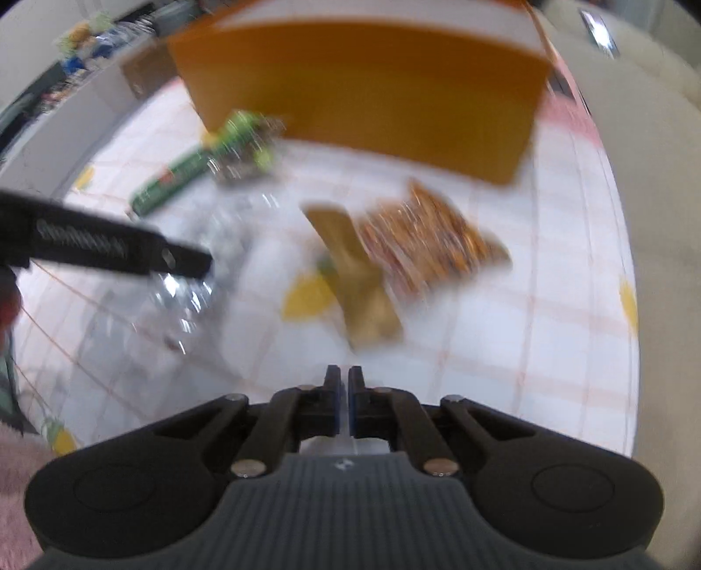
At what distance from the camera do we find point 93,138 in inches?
43.48

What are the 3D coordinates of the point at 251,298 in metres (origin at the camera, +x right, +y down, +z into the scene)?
(-0.059, 0.002, 0.198)

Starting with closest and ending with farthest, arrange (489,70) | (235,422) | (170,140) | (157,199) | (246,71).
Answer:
(235,422)
(489,70)
(246,71)
(157,199)
(170,140)

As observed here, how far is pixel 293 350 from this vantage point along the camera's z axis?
18.1 centimetres

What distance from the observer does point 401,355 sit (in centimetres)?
17.5

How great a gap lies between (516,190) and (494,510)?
0.789 feet

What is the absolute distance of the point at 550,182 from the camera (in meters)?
0.225

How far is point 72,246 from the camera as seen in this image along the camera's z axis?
77 millimetres

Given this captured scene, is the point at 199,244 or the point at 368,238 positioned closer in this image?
the point at 368,238

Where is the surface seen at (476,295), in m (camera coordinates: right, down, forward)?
(0.078, 0.000, 0.187)

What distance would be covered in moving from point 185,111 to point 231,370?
32.8 centimetres

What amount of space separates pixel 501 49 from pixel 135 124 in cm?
42.8

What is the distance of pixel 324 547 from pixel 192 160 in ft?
0.923

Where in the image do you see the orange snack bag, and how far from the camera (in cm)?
(420, 236), 18.7 cm

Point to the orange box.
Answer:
(373, 88)

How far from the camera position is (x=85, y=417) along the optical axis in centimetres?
16.7

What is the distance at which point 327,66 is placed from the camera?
0.601ft

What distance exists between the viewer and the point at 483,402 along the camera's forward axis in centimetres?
15.9

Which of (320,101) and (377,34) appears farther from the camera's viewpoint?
(320,101)
